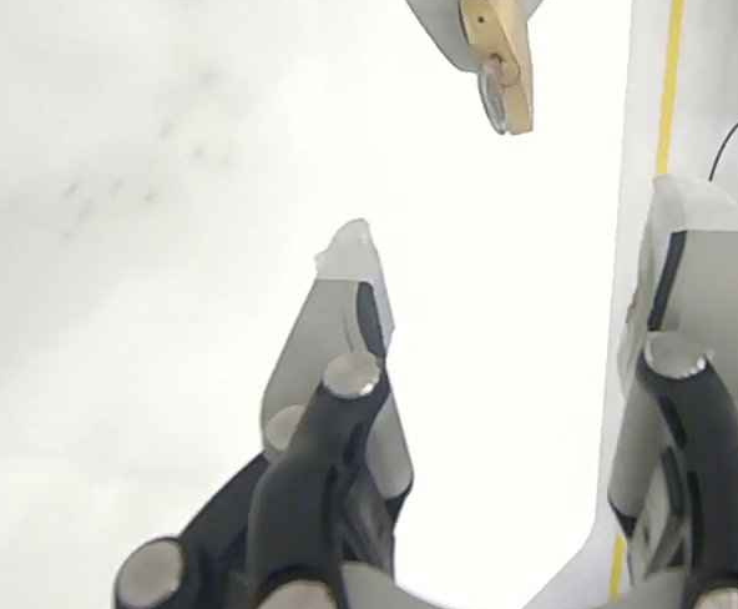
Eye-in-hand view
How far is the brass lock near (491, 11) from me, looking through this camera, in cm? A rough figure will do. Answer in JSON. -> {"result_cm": 15}
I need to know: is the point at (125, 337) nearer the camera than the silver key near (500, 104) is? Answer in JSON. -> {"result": false}
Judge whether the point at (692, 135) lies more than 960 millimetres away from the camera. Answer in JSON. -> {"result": true}
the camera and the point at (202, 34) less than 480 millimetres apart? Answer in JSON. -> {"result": true}
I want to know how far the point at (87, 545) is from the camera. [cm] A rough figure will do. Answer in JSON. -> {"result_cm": 32}
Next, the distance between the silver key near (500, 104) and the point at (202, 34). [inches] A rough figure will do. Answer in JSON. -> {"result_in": 6}
